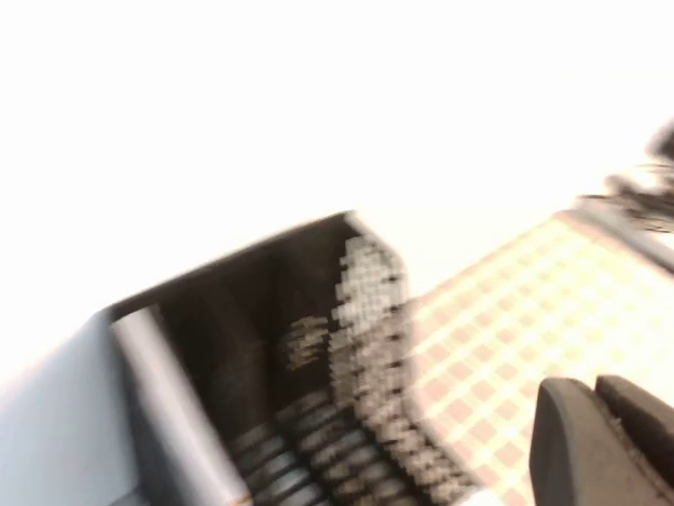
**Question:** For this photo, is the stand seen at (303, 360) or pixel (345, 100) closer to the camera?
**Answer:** That's pixel (345, 100).

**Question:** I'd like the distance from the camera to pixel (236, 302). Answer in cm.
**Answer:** I'd estimate 63.1 centimetres.

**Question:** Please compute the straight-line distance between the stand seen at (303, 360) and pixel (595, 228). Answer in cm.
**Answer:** It's about 64.6 centimetres.

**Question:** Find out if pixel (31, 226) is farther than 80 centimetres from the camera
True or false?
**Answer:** False.

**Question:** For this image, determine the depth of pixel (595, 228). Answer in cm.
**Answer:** Depth: 115.4 centimetres.

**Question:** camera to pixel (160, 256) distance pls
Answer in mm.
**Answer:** 550 millimetres, roughly.

